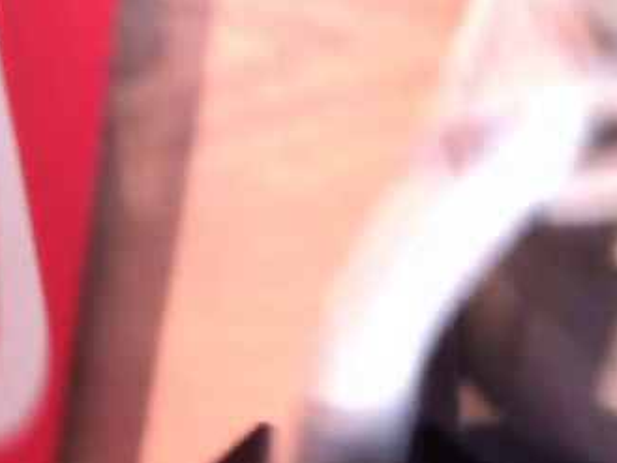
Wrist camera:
1. Camera distance of the spot at pixel column 164, row 30 (cm)?
21.7
2. I'd like the distance from the camera to the spot at pixel column 312, row 130. I need it in cm.
19.8
3. Kindly provide the distance between the spot at pixel column 49, row 407 and the spot at pixel column 160, row 17. I need it in cm.
9.9
4. Please verify whether the lens is less than 10 cm from the spot at pixel column 120, row 212.
no
5. Tell me how far into the scene the spot at pixel column 49, row 407 sits, measured from the camera. I need it in cm.
20.0
6. The spot at pixel column 60, row 366 — depth (cm)?
20.2
